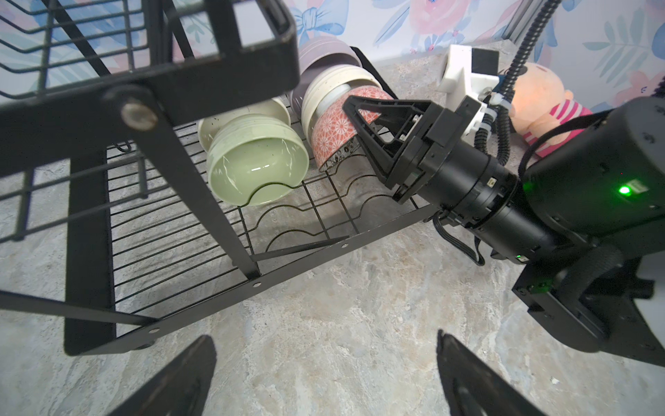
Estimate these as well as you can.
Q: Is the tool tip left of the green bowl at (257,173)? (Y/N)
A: N
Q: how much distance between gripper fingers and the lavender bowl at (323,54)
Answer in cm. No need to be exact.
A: 30
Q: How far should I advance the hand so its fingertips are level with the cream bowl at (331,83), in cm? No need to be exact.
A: 23
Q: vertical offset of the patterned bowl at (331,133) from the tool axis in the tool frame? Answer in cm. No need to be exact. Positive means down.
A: -5
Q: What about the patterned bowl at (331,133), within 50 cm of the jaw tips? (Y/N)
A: Y
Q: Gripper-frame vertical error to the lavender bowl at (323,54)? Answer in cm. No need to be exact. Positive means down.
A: -12
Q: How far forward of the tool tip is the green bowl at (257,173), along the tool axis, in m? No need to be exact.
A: 0.22
